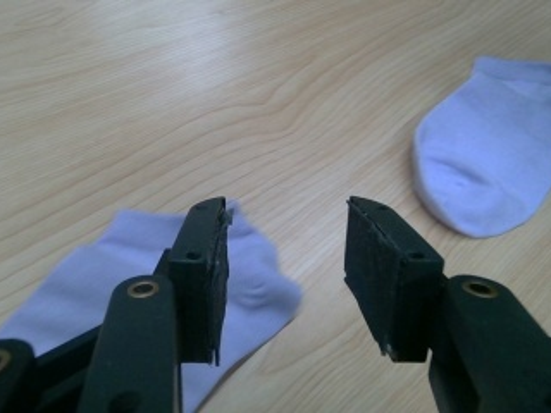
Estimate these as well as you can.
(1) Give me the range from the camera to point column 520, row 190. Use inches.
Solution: 8.9 in.
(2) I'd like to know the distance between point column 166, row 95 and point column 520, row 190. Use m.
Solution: 0.219 m.
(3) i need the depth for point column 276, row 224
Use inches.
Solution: 7.6 in.
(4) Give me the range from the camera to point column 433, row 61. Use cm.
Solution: 28.7 cm.
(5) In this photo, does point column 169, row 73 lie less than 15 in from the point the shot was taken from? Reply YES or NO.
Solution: YES.
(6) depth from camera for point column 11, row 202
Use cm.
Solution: 17.8 cm.
